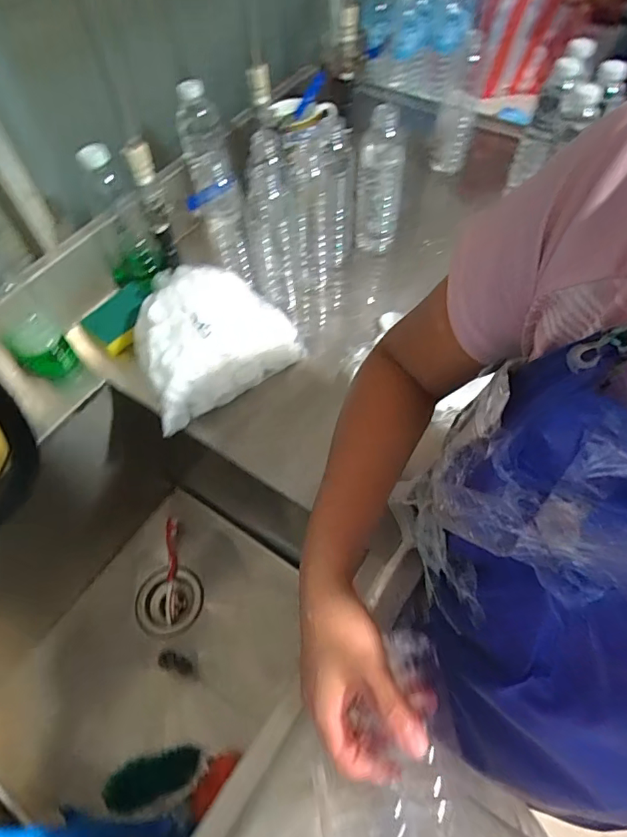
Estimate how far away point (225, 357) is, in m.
0.587
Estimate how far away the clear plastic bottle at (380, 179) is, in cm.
69.8
